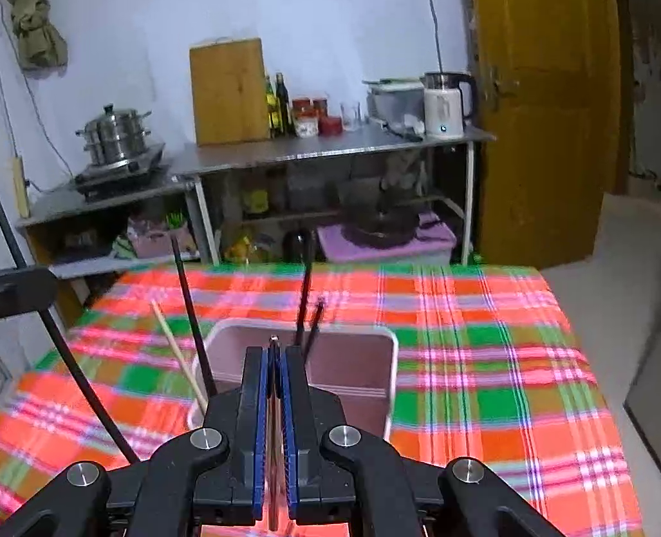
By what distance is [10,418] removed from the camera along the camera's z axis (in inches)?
14.37

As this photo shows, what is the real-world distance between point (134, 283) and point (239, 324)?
448 millimetres

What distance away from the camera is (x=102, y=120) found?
1.206m

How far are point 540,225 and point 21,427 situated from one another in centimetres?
198.6

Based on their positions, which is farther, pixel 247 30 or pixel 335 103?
pixel 335 103

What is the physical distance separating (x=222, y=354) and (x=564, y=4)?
1.888 m

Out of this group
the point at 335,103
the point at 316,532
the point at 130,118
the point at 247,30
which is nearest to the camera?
the point at 316,532

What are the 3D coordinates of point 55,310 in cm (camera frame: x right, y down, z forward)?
(-115.6, 19.0, 138.6)

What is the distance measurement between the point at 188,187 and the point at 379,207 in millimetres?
775

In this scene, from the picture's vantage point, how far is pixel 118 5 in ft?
4.098

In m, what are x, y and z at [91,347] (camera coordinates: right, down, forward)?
(-0.340, 0.118, 0.490)

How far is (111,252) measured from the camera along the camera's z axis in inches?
54.06

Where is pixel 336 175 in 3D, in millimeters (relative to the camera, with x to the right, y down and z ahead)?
(33, -403, 1700)

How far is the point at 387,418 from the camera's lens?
260 mm

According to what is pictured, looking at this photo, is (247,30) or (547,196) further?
(547,196)

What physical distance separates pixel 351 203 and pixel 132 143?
935mm

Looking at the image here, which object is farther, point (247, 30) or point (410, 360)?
point (247, 30)

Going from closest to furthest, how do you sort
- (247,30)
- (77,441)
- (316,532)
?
1. (316,532)
2. (77,441)
3. (247,30)

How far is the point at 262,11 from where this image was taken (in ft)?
4.595

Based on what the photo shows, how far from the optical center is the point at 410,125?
150.5 cm

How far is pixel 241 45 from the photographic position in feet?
4.660

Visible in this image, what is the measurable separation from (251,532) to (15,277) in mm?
286

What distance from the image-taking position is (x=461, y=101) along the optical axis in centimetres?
128.7
